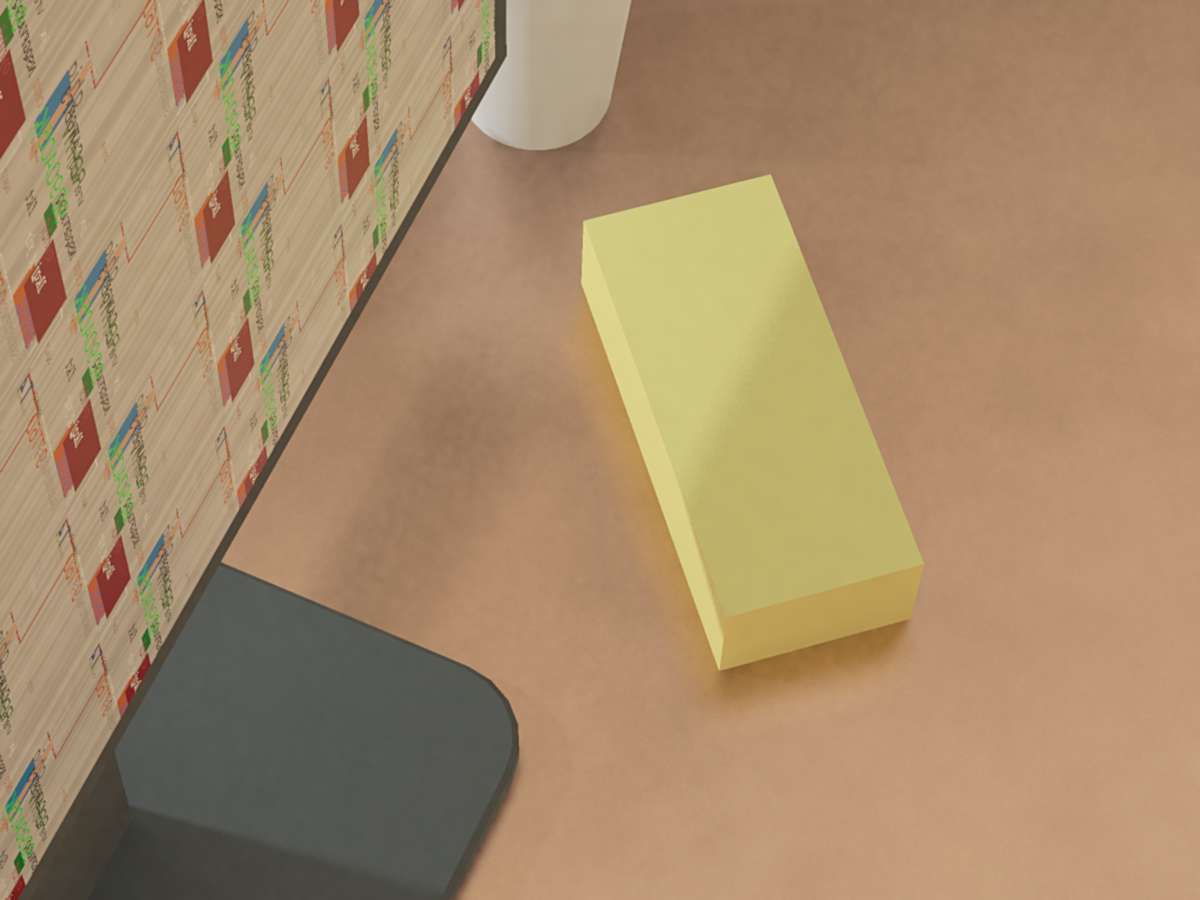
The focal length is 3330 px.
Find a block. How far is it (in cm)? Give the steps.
Position in the image: (748, 422)
Edges: (672, 199), (829, 640)
Span in the image = sqrt((829 - 672)**2 + (640 - 199)**2) = 468 px
Actual span ~ 14.2 cm
Depth = focal length * actual span / span in the image = 3330 * 14.2 / 468 = 101.0 cm
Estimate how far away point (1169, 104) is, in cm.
106.6
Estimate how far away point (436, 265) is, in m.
1.031
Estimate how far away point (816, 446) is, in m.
0.962
